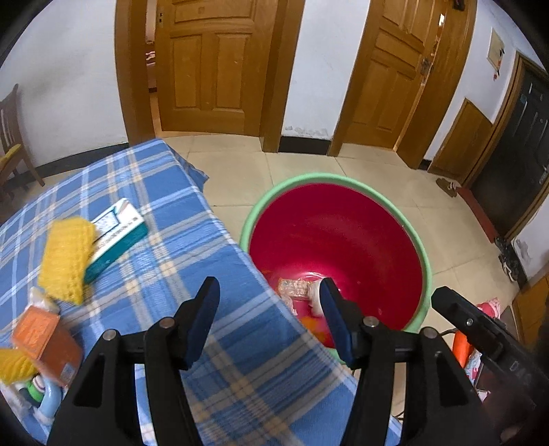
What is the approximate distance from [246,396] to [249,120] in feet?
4.853

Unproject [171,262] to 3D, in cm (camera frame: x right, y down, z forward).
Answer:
(-8.7, 3.1, 16.8)

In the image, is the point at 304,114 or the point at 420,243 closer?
the point at 420,243

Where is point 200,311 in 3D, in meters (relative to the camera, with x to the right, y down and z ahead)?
(-0.032, 0.037, 0.085)

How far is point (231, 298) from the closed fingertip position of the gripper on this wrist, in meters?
0.046

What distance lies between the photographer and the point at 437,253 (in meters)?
0.961

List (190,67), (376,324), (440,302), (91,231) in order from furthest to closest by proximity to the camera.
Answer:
(190,67)
(91,231)
(440,302)
(376,324)

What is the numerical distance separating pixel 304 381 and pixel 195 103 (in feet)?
5.145

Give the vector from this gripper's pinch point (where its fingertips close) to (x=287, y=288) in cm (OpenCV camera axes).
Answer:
(3.2, 9.1, 29.2)

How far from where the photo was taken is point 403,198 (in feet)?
4.037

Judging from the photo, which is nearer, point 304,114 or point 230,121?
point 304,114

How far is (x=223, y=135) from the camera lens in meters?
1.384

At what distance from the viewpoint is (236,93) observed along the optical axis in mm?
1174

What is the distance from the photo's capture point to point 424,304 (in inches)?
6.99

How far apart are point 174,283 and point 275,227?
0.579 feet

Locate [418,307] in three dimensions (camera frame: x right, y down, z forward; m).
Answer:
(0.163, 0.090, 0.181)

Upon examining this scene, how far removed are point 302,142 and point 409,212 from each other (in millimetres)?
834

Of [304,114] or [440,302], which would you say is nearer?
[440,302]

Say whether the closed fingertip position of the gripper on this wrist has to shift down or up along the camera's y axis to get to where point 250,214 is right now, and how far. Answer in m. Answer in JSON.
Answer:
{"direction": "up", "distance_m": 0.050}

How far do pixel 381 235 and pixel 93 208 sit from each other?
41.1cm

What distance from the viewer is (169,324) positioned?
0.071m

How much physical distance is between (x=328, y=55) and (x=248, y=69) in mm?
501

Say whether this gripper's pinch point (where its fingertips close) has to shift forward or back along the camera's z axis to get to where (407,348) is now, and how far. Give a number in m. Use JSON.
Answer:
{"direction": "back", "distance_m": 0.070}

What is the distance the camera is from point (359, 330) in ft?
0.235

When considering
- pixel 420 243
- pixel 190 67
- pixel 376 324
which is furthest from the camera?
pixel 190 67

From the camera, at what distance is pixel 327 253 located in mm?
409

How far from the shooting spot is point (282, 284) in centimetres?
42.5
